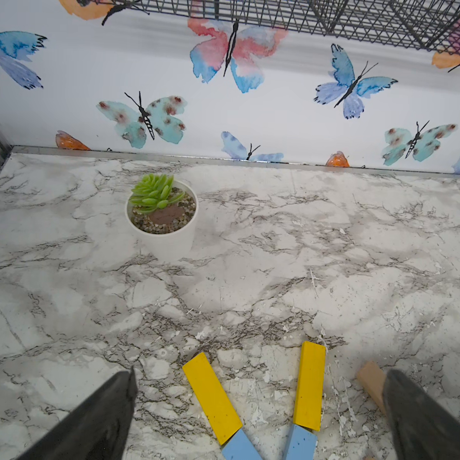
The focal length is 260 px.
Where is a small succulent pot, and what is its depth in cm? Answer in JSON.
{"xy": [167, 242], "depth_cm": 33.2}
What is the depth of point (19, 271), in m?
0.351
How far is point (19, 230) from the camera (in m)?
0.381
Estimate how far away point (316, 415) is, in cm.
30.5
